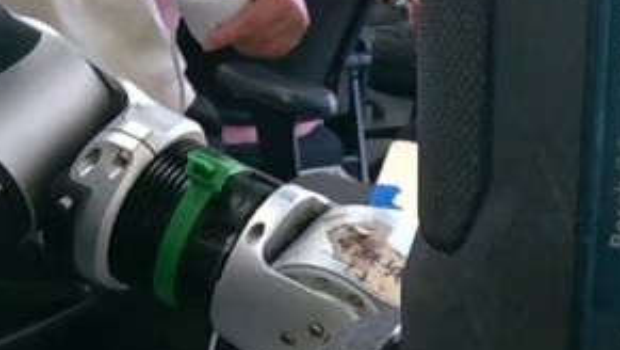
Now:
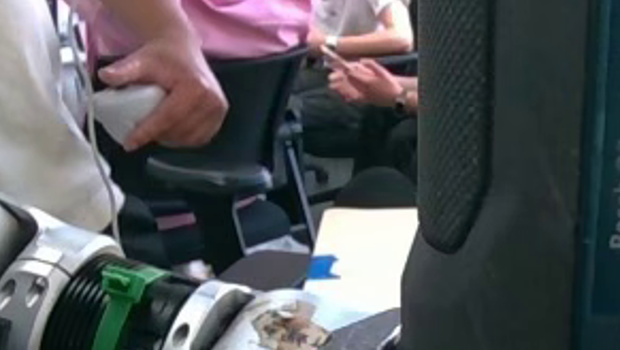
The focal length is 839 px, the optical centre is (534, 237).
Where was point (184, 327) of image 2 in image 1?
[259, 226]
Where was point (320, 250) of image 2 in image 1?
[384, 180]
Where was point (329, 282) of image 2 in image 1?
[392, 212]
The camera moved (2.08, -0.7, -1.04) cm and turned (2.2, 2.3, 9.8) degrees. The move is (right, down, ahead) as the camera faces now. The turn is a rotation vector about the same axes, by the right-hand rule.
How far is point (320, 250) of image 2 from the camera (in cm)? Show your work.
In image 1: (384, 180)
Lens distortion: small
With the camera's turn undone = (384, 180) rotated by (-2.2, -2.3, -9.8) degrees = (345, 241)
Disparity in x = 345 - 320 = 25 px
Pixels from centre = 345 - 534 = -189 px
Depth = (focal length * move right - pixels from centre * move ahead) / disparity = (839 * 2.08 - (-189) * (-1.04)) / 25 = (1745.12 - 196.56) / 25 = 1548.56 / 25 = 61.9 cm
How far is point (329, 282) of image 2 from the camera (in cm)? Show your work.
In image 1: (392, 212)
Lens distortion: small
With the camera's turn undone = (392, 212) rotated by (-2.2, -2.3, -9.8) degrees = (358, 272)
Disparity in x = 358 - 329 = 29 px
Pixels from centre = 358 - 534 = -176 px
Depth = (focal length * move right - pixels from centre * move ahead) / disparity = (839 * 2.08 - (-176) * (-1.04)) / 29 = (1745.12 - 183.04) / 29 = 1562.08 / 29 = 53.9 cm
